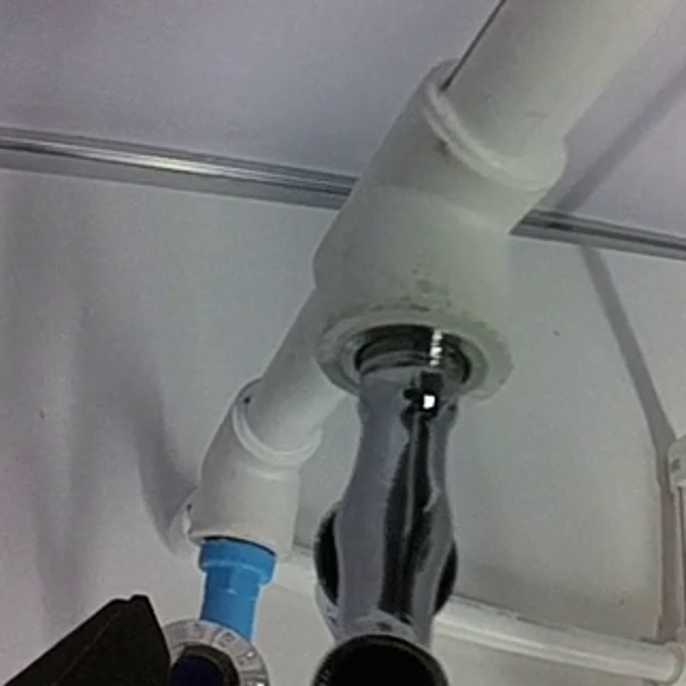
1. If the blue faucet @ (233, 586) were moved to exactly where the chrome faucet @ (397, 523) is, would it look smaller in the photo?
No
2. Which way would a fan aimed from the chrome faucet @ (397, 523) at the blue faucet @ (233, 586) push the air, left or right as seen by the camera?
Left
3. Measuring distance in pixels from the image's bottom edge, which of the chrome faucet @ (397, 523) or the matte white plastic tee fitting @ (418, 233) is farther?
The matte white plastic tee fitting
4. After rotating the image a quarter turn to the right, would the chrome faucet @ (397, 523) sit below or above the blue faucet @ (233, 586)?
Below
